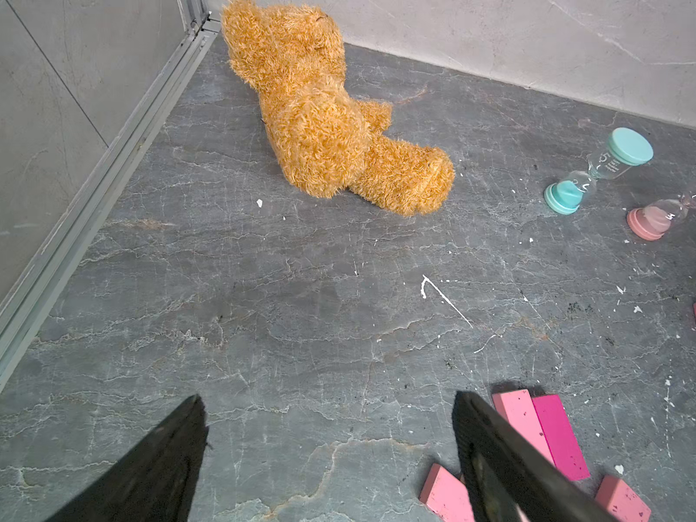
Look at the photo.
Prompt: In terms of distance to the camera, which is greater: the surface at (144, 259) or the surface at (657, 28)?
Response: The surface at (657, 28)

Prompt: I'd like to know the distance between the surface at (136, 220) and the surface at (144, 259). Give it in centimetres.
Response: Around 4.7 centimetres

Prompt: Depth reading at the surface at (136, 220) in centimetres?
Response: Around 30.2 centimetres

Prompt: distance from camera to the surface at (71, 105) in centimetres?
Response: Around 31.7 centimetres

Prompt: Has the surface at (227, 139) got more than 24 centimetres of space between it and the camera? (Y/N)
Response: Y

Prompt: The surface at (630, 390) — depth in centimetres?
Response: Around 30.8 centimetres

